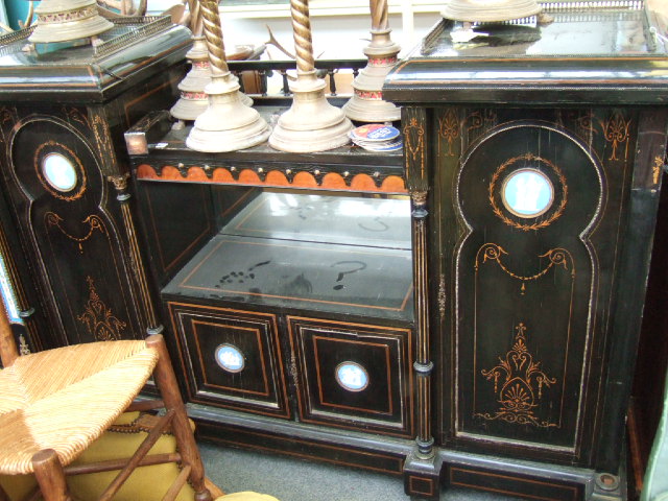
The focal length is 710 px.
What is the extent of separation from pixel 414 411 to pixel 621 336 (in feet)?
1.83

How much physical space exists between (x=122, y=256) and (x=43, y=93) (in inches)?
18.3

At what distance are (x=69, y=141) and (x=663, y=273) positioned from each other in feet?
4.87

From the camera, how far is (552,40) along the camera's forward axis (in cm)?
150

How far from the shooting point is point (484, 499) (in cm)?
192

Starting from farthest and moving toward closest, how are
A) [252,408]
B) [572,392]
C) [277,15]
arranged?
[277,15]
[252,408]
[572,392]

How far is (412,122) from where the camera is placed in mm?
1451

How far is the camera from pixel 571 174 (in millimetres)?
1426

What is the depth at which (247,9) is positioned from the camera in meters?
3.94

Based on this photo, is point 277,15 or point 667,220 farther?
point 277,15

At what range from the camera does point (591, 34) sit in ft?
4.95

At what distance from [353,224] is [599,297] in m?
0.84

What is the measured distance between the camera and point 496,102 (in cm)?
135

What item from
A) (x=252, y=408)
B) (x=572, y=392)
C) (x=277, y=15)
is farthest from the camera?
(x=277, y=15)

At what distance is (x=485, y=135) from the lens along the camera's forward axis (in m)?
1.44

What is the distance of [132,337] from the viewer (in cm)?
206

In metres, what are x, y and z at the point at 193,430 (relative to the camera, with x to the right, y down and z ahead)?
(-0.41, 0.53, 2.10)

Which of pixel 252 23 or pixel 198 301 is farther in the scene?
pixel 252 23

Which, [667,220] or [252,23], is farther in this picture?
[252,23]

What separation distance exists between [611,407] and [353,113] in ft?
3.01

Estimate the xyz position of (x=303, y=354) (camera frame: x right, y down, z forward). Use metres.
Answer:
(-0.08, 0.27, 1.89)

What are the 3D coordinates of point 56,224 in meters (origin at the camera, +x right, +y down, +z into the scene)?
(-0.74, -0.07, 1.91)

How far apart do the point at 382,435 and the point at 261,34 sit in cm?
282
